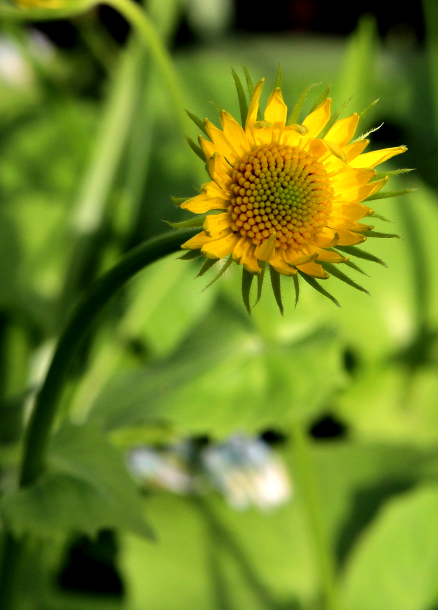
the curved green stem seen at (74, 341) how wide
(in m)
0.005 meters
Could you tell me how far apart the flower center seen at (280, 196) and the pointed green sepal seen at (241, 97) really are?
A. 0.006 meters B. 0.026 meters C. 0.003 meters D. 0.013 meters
B.
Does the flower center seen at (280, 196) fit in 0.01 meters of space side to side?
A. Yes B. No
B.
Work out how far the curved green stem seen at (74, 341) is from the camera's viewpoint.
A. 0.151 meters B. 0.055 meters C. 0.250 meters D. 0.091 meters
C.
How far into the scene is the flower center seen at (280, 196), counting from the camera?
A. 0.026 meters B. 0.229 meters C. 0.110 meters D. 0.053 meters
B.
